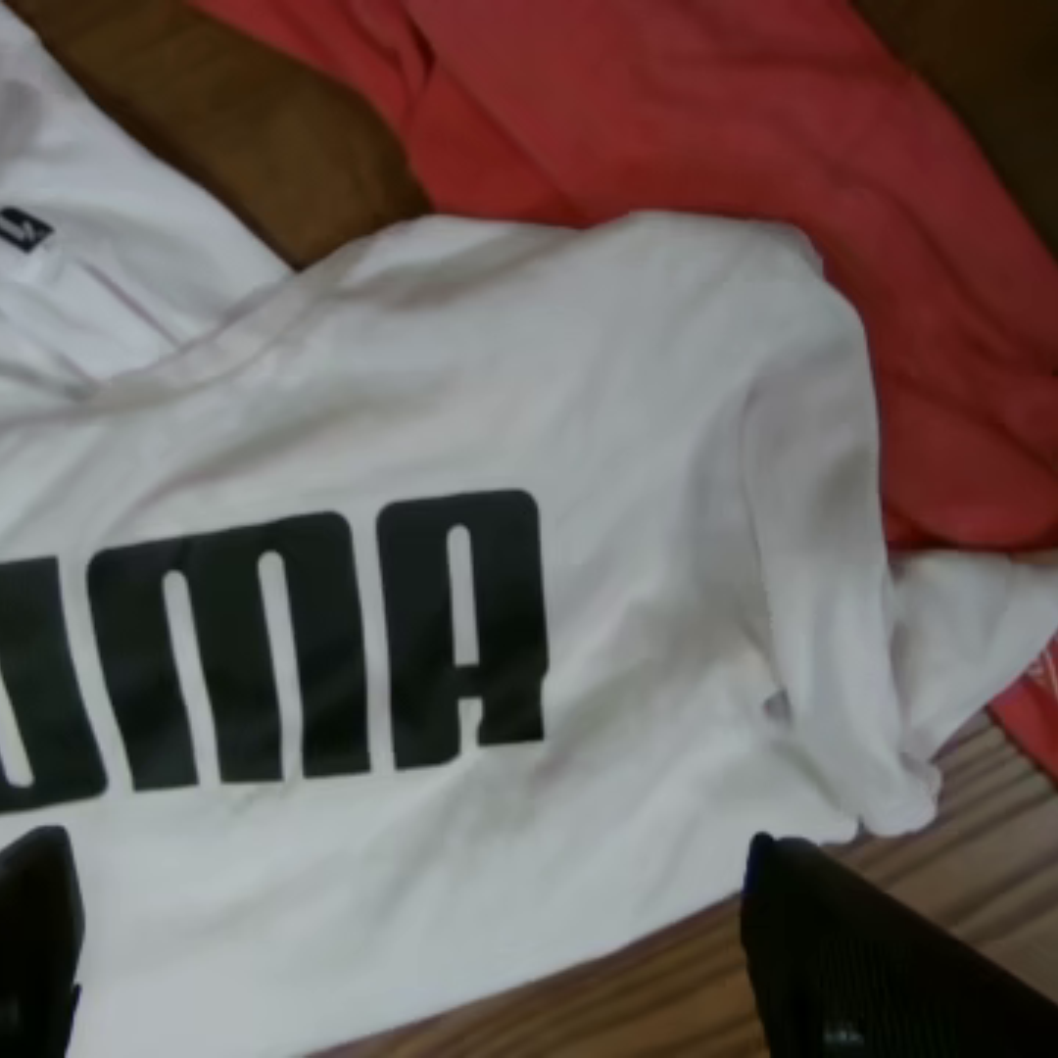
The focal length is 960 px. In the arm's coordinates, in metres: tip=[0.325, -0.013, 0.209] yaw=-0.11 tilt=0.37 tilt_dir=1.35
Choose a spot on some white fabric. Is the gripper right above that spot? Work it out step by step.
White fabric: pixel (612, 368)
Spot straight below the gripper: (407, 603)
Error right in the image ≈ 0.060 m
Error up in the image ≈ 0.070 m
Image right, in the arm's axes = (cos(yaw), sin(yaw)) = (cos(-0.11), sin(-0.11)) = (0.994, -0.110)
Image up, in the arm's axes = (-sin(yaw), cos(yaw)) = (0.110, 0.994)
Move = error right * image right + error up * image up = 0.060 * (0.994, -0.110) + 0.070 * (0.110, 0.994) = (0.067, 0.063) m
Target = tip + move = (0.325, -0.013) + (0.067, 0.063) = (0.392, 0.050) m
Distance to move = sqrt(0.067^2 + 0.063^2) = 0.092 m
Lined up (within 0.02 m)? 0.092 >= 0.02, so no
